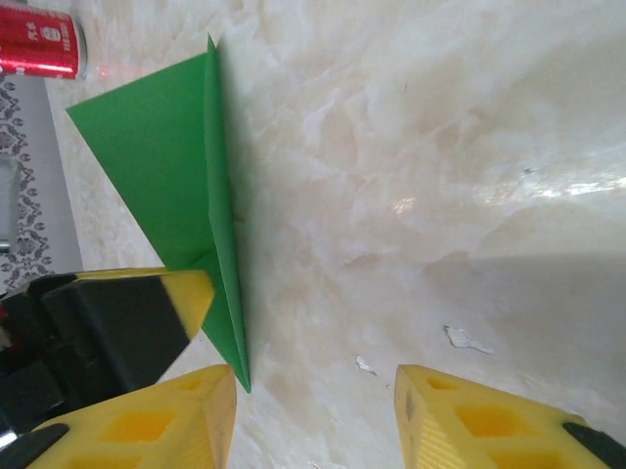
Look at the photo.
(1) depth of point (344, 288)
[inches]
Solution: Approx. 6.7 in
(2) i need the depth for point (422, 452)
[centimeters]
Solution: Approx. 7.4 cm
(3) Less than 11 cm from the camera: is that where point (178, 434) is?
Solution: Yep
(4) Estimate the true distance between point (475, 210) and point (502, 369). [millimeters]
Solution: Approx. 52 mm
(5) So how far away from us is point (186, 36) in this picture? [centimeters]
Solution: Approx. 23.7 cm
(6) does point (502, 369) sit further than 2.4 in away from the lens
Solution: Yep
